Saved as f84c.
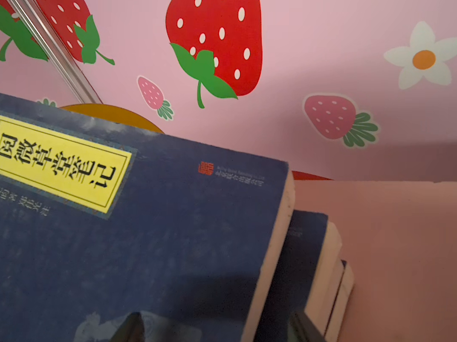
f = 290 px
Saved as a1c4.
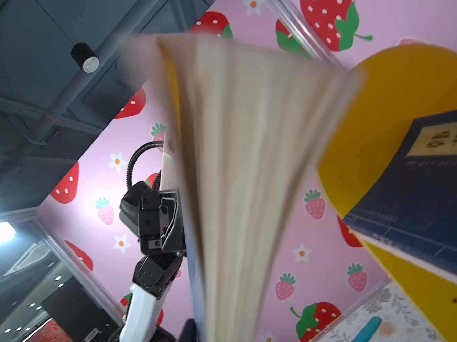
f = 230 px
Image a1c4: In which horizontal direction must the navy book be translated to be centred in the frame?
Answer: Left
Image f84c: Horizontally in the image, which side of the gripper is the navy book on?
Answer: Left
